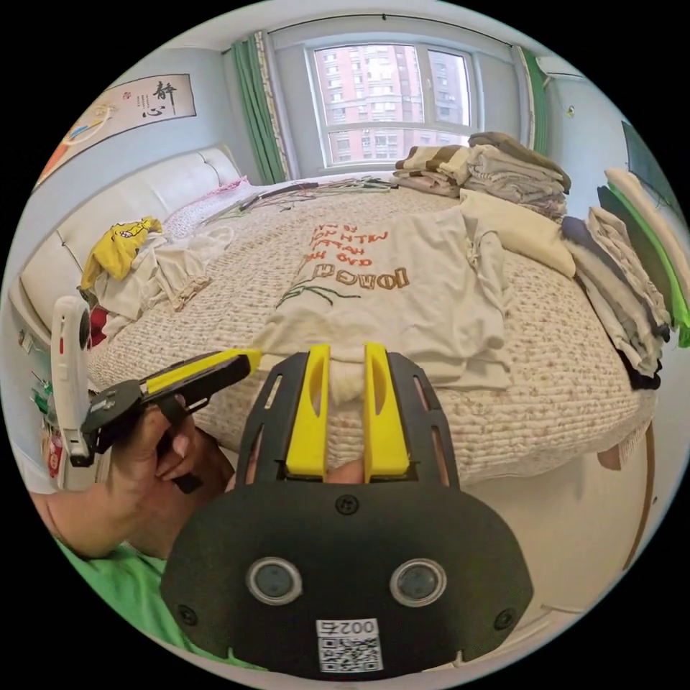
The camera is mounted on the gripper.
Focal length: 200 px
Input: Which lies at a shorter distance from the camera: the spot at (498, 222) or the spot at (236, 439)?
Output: The spot at (236, 439).
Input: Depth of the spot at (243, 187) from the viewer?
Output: 56.1 inches.
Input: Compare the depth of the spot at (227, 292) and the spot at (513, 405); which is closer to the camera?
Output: The spot at (513, 405).
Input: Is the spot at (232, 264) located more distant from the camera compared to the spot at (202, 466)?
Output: Yep.
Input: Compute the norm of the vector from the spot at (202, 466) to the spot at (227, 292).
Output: 14.6 inches.
